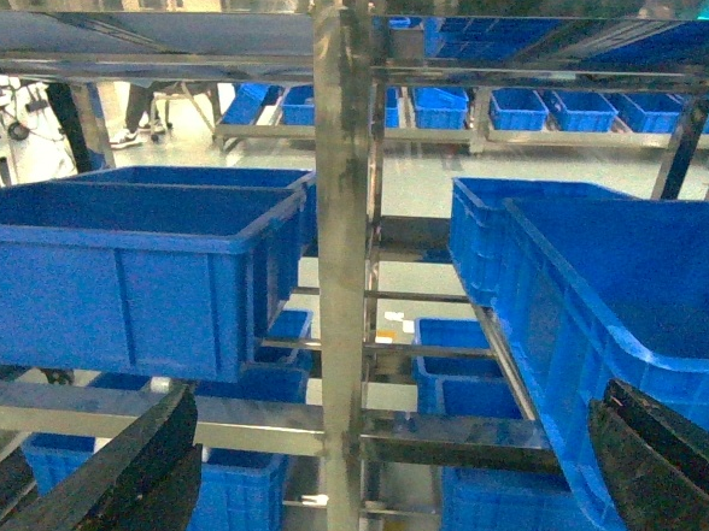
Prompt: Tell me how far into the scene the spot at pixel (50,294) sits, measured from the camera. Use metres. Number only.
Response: 0.523

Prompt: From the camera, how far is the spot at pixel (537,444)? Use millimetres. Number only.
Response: 469

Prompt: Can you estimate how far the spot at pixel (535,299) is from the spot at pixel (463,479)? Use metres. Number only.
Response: 0.331

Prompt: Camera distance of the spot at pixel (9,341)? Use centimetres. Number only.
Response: 55.2

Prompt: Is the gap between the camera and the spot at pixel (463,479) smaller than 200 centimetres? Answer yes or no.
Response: yes

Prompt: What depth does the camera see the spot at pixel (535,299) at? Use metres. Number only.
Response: 0.542

